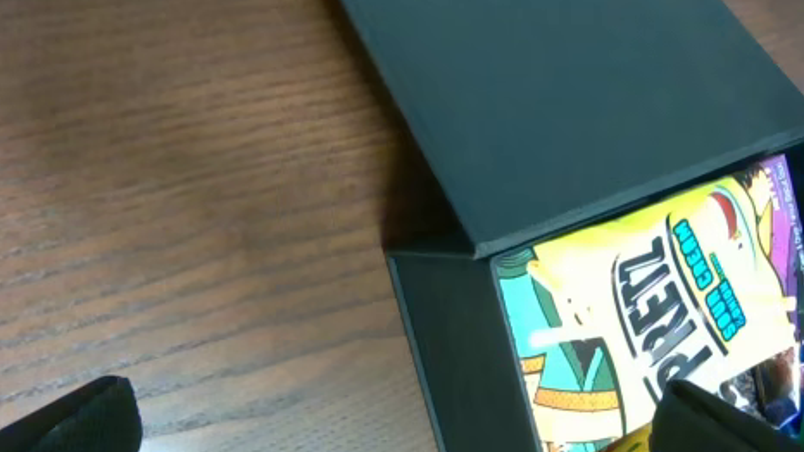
Q1. Figure out the distance from the fingertips to the box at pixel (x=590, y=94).
A1. 17.3 cm

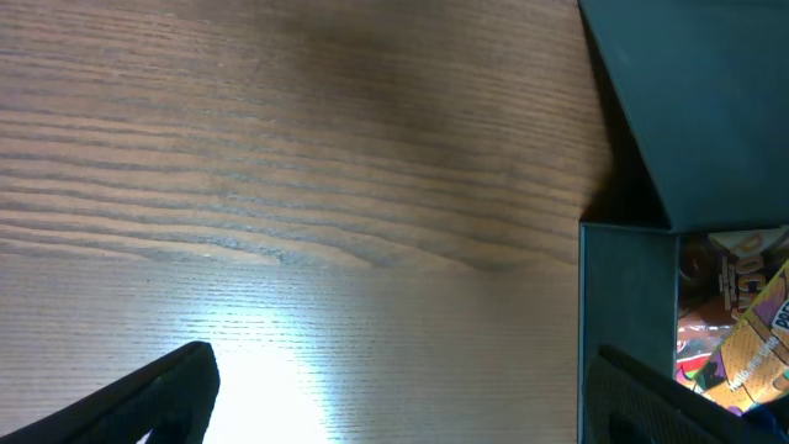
Q2. Figure out the distance from the fingertips to the green-and-orange Pretz packet.
A2. 24.5 cm

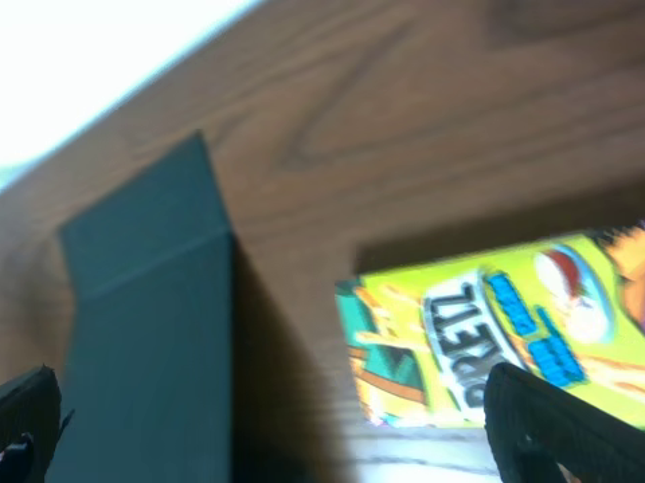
Q3. Figure out the distance from the fingertips to the green-and-orange Pretz packet.
A3. 14.9 cm

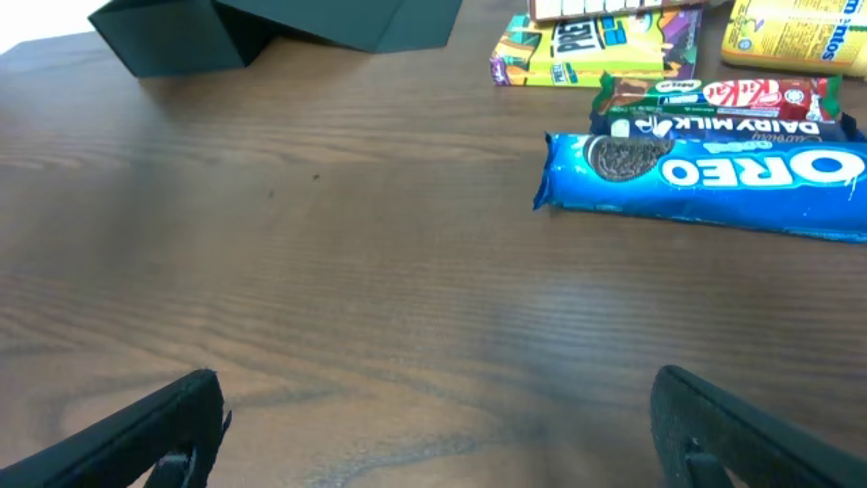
Q4. Figure out the distance from the fingertips to the blue cookie packet at pixel (x=763, y=185).
A4. 21.3 cm

